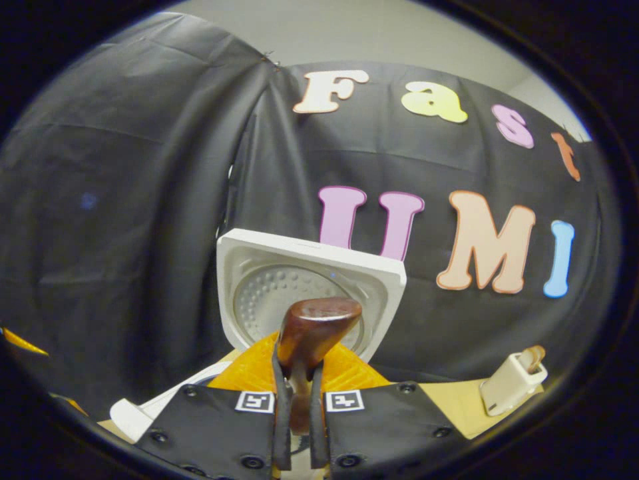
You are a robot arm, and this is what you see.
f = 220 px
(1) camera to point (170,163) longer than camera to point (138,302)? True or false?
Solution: True
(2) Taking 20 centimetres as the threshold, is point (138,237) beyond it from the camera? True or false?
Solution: True
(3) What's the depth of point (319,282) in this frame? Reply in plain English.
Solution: 22.0 centimetres.
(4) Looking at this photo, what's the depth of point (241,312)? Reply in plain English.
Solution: Approximately 25.2 centimetres.
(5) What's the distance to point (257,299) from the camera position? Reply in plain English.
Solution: I'd say 24.5 centimetres.
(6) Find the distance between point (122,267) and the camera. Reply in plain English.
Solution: Roughly 40.1 centimetres from the viewpoint.
